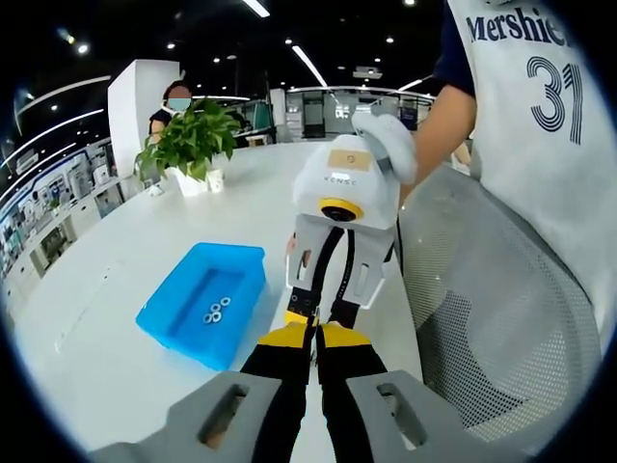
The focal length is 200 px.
How far into the scene is the potted plant located at 189,140, counting from the camera?
(A) 46.4 centimeters
(B) 29.0 centimeters
(C) 74.1 centimeters
Answer: (A)
depth from camera for the container located at 202,299
(A) 5.7 centimeters
(B) 11.9 centimeters
(C) 25.0 centimeters
Answer: (C)
How far off is the surface at 142,248 from whoever took this picture?
(A) 12.6 centimeters
(B) 21.5 centimeters
(C) 7.4 centimeters
(D) 36.6 centimeters
Answer: (D)
Work out how far the potted plant located at 189,140 is from the container located at 202,299.
(A) 170.2 centimeters
(B) 24.2 centimeters
(C) 88.8 centimeters
(D) 46.4 centimeters
Answer: (D)
How far back from the lens is the surface at 417,109?
(A) 441.2 centimeters
(B) 684.7 centimeters
Answer: (A)
Relative to the camera, is the surface at 216,284 nearer than the surface at 357,118?
(A) No
(B) Yes
Answer: (A)
how far away is the surface at 186,185 from the camera in this shot
(A) 29.3 centimeters
(B) 61.8 centimeters
Answer: (B)
